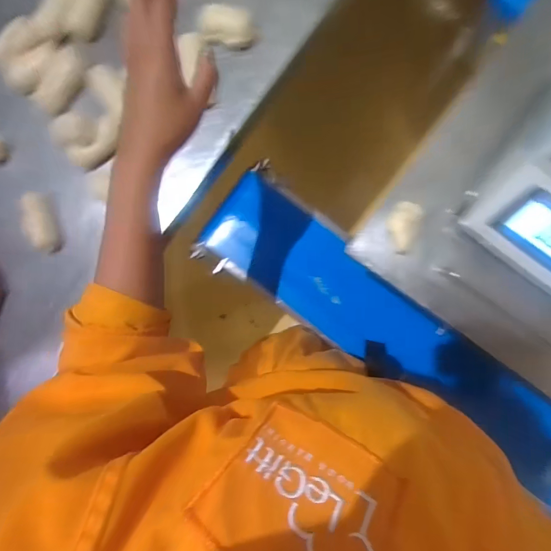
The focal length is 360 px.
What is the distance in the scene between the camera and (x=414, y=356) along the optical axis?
2.857 feet

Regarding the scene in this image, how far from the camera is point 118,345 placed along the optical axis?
0.318 metres

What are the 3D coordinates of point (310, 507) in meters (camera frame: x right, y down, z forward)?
(0.017, 0.112, 0.164)

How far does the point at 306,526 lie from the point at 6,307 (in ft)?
2.206

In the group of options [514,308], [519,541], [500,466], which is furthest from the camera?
[514,308]

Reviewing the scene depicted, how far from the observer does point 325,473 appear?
179 mm

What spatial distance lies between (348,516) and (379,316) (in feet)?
2.538

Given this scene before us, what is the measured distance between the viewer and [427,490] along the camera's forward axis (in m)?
0.187

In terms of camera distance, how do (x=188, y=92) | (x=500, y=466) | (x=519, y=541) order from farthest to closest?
(x=188, y=92)
(x=500, y=466)
(x=519, y=541)

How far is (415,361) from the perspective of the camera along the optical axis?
0.868m

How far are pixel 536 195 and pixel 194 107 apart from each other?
0.336 meters

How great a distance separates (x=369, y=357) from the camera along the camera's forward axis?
0.520 m

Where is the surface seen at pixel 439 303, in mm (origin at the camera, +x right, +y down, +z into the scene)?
(202, 36, 440)

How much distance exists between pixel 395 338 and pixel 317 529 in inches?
30.84

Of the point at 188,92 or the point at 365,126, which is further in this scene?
the point at 365,126

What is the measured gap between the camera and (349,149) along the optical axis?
1.412 meters

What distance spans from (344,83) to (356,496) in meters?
1.360

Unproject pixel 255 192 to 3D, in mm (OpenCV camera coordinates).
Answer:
(-37, -148, 670)

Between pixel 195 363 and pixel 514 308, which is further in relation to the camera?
pixel 514 308

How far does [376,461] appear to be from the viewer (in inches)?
7.41

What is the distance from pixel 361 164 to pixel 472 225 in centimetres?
111.0

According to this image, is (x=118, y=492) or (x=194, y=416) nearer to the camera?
(x=118, y=492)

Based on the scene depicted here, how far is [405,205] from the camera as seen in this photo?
443 mm
